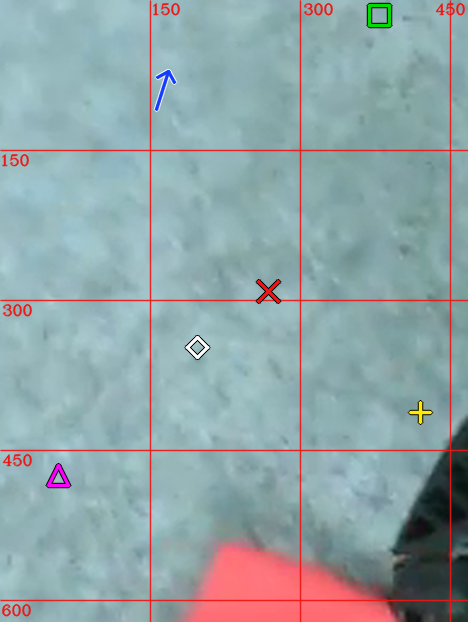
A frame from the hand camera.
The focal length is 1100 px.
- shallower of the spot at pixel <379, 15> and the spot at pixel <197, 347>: The spot at pixel <197, 347>
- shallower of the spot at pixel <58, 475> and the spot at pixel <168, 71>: The spot at pixel <58, 475>
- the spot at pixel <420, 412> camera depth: 24.2 cm
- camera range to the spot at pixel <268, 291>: 25.1 cm
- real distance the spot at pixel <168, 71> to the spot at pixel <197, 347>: 7.2 cm
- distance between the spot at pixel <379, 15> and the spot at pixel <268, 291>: 8.5 cm
